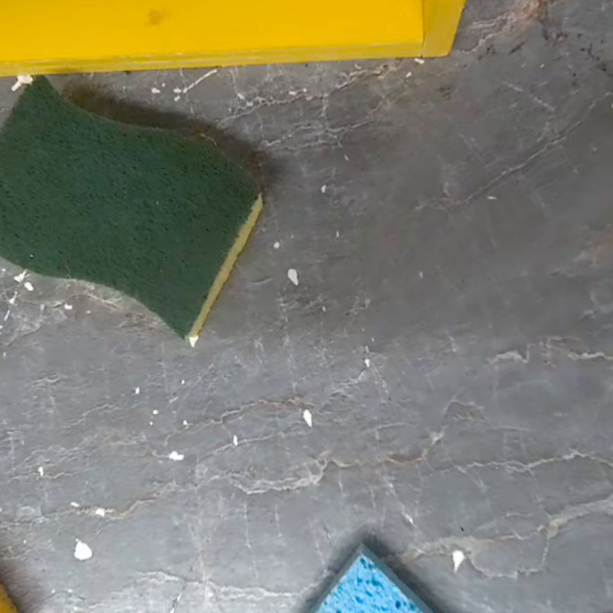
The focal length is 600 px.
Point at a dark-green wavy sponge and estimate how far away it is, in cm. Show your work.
Position in the image: (111, 203)
Endpoints: (81, 281), (150, 127)
Size in the image = √((150 - 81)² + (281 - 127)²) = 169 px
Physical size ≈ 6.6 cm
Depth = focal length · physical size / size in the image = 600 · 6.6 / 169 = 23.4 cm
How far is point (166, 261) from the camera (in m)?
0.242
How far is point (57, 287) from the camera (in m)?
0.271
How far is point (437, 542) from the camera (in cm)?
24.2
